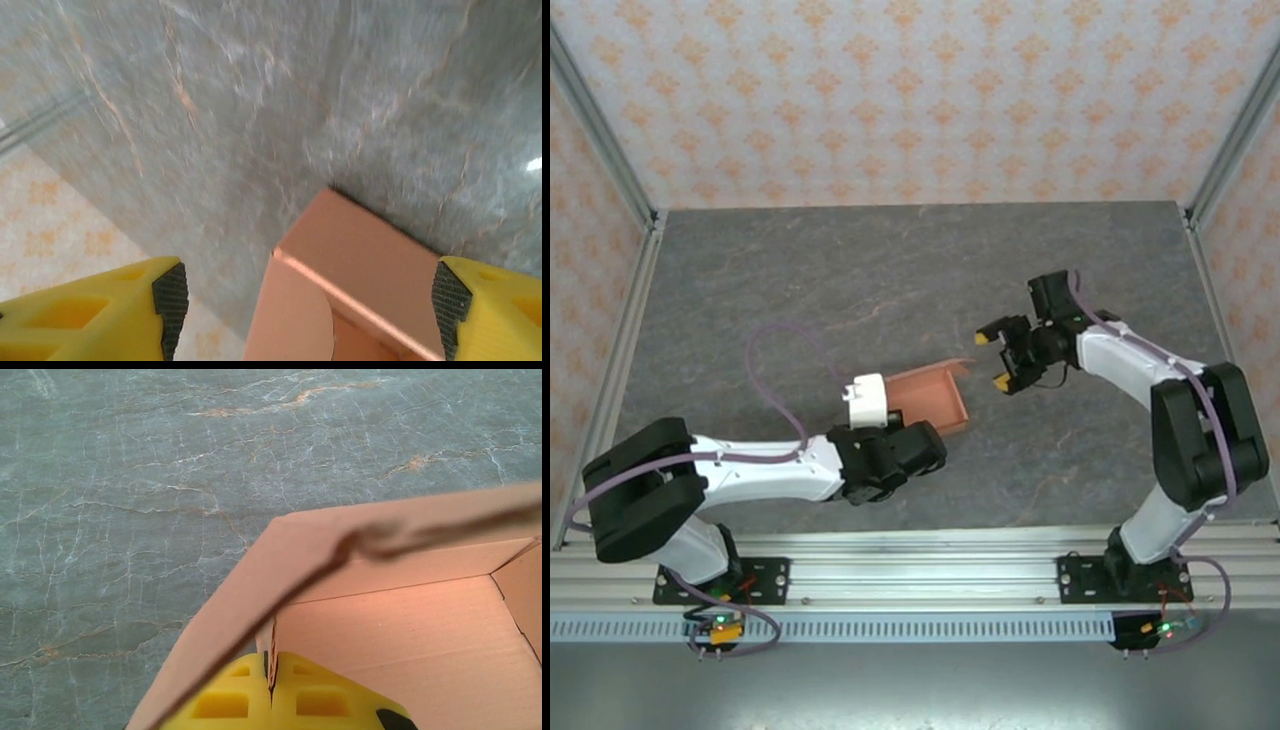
**Question:** In this wrist-cam shot, is the box at pixel (351, 249) on the left or the right side of the fingers?
**Answer:** Right.

**Question:** Please estimate how far the box at pixel (351, 249) lies ahead of the gripper tips along its pointing axis. Measure in m.
**Answer:** 0.054 m.

